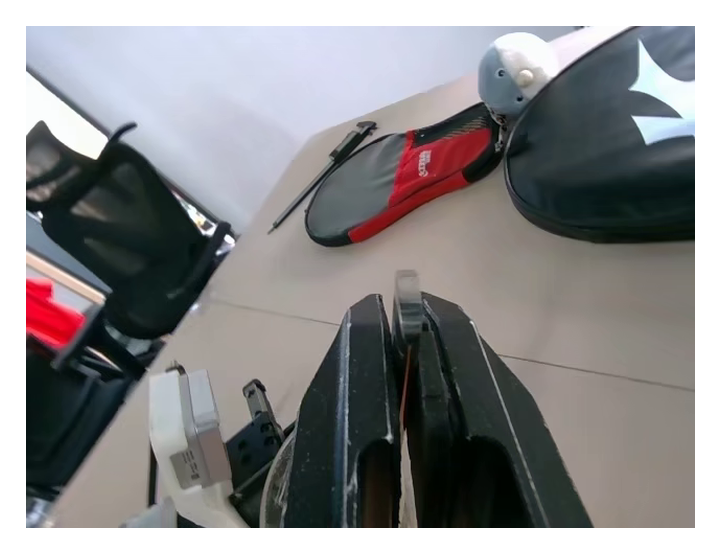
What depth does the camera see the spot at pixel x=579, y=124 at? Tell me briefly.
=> About 31.1 centimetres from the camera.
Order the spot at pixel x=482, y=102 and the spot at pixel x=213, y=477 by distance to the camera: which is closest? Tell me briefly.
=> Looks like the spot at pixel x=213, y=477.
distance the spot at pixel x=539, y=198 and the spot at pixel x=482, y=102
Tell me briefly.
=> About 18.2 centimetres apart.
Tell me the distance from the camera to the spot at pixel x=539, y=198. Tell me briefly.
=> Around 30.3 centimetres.
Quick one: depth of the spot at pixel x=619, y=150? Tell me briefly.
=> 27.2 centimetres.
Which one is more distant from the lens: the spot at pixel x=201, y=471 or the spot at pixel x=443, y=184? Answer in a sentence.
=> The spot at pixel x=443, y=184 is the farther one.
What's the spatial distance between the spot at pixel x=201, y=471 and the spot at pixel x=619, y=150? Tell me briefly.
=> About 30.9 centimetres apart.
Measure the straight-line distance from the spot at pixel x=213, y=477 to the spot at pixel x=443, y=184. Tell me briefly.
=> Close to 33.0 centimetres.
